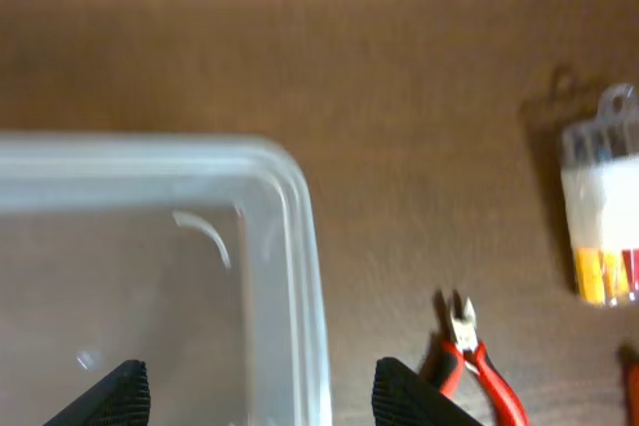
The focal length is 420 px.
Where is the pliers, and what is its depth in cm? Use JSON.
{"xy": [465, 349], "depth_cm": 24.7}
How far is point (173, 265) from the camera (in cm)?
23.3
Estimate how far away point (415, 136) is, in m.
0.254
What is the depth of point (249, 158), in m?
0.138
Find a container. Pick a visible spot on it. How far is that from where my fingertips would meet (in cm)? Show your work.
Where the fingertips would meet: at (260, 381), depth ≈ 9.5 cm
Container: at (620, 146), depth ≈ 23.7 cm
Forward = object depth - fingertip depth = 23.7 - 9.5 = 14.2 cm
Right of the fingertips ≈ 20.4 cm
Down from the fingertips ≈ -8.3 cm
Straight-line distance = sqrt(forward^2 + right^2 + down^2) = sqrt(14.2^2 + 20.4^2 + (-8.3)^2) = 26.2 cm
